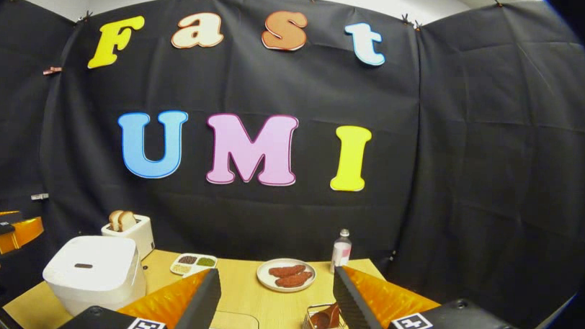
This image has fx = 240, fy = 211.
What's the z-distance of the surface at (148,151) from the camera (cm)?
81.0
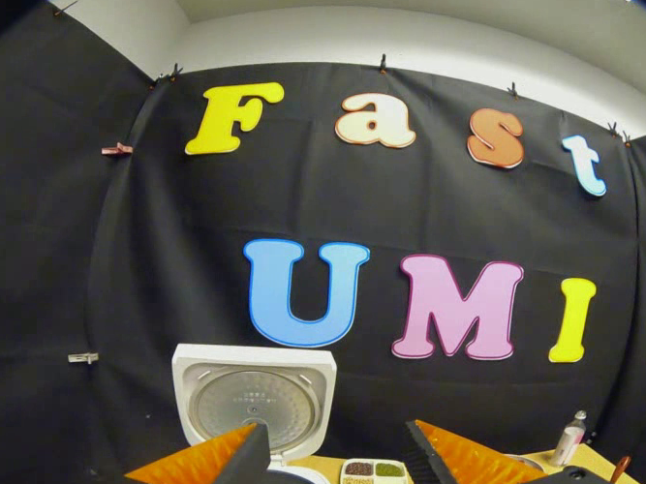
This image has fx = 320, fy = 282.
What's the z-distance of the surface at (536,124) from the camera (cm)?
84.4
